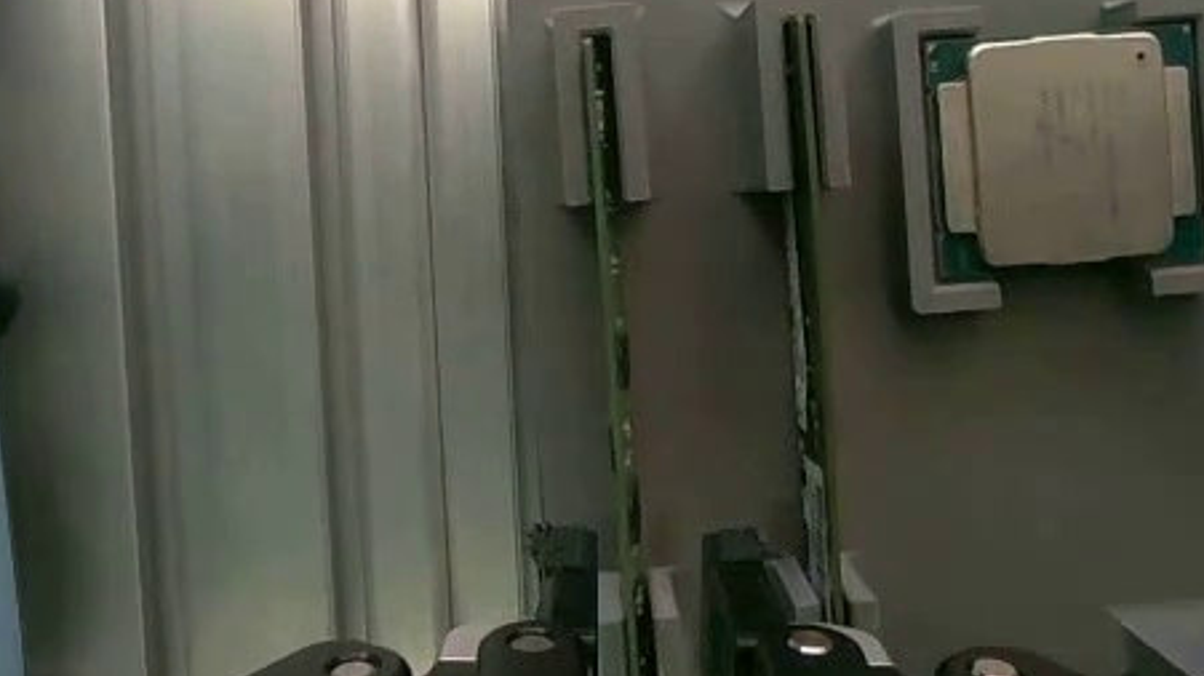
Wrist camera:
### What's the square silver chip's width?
Probably around 39mm.

